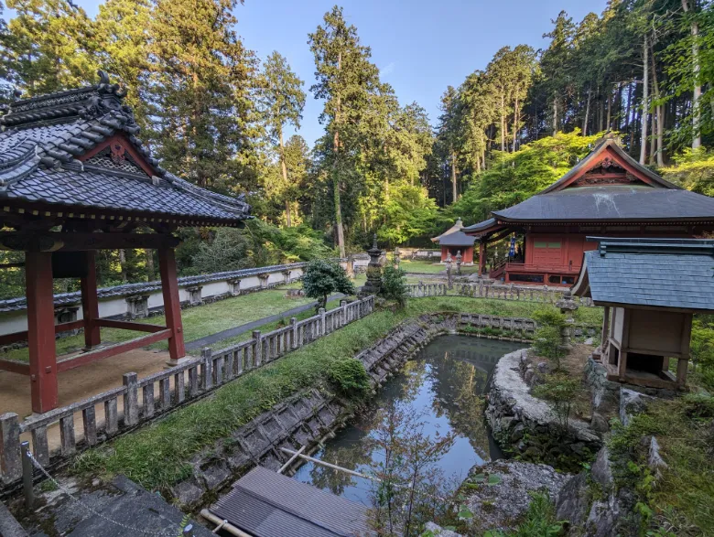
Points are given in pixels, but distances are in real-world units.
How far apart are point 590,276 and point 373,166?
2165 centimetres

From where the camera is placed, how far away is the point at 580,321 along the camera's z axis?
1187cm

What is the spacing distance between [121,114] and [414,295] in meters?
12.4

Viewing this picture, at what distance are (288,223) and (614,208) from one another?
76.7 feet

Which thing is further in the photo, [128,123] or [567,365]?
[567,365]

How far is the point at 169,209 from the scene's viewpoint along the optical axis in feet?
17.6

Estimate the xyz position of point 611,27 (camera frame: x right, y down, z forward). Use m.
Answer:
(20.01, -18.97, 25.28)

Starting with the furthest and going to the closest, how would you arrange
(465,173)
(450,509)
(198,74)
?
1. (465,173)
2. (198,74)
3. (450,509)

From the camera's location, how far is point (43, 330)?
15.0 ft

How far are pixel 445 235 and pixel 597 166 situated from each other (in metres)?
14.1

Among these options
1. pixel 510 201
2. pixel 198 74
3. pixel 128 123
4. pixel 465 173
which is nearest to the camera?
pixel 128 123

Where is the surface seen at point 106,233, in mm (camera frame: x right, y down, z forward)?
(-4307, -598, 5520)

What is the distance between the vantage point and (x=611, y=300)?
497 centimetres

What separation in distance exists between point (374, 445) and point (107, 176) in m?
6.81

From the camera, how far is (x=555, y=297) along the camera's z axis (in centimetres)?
1395

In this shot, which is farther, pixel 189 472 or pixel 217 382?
pixel 217 382

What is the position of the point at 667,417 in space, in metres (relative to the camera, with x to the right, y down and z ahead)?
(3.81, 1.83, 3.93)

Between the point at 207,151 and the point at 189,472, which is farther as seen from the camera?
the point at 207,151

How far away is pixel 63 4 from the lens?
17719mm

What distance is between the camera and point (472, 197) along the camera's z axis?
2998 cm

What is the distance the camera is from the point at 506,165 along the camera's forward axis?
26.8 meters

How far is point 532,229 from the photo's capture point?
16.9m

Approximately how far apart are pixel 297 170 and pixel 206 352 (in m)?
33.3
